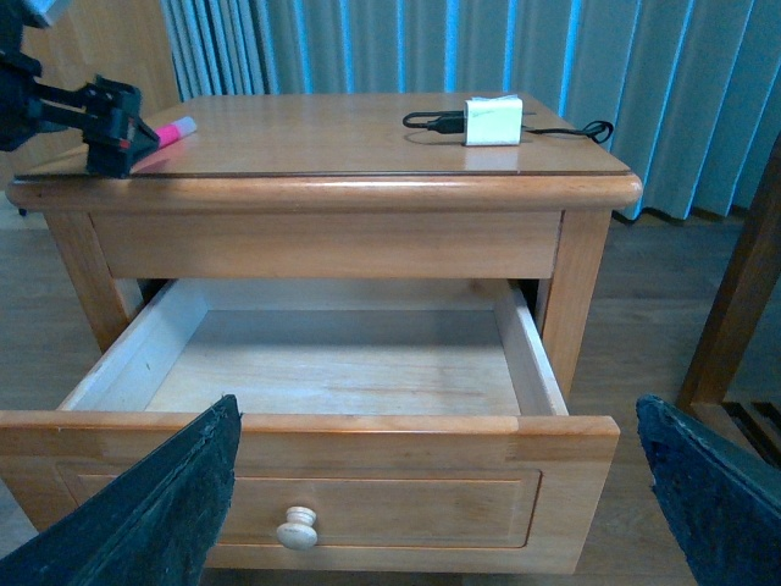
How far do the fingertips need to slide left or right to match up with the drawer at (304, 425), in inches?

That's 2.2 inches left.

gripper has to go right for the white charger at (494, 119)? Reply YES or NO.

YES

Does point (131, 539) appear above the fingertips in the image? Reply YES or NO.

NO.

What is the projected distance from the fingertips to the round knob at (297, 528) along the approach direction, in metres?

0.104 metres or so.

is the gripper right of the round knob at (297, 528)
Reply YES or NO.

YES

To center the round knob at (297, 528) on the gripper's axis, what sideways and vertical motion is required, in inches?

It's 2.5 inches left and 7.5 inches down in the gripper's frame.

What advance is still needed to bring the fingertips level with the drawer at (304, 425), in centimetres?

It's 12.2 centimetres.

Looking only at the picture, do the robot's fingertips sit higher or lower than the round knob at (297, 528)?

In the picture, the robot's fingertips appear higher than the round knob at (297, 528).

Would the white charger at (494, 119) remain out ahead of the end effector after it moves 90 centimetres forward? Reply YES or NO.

NO

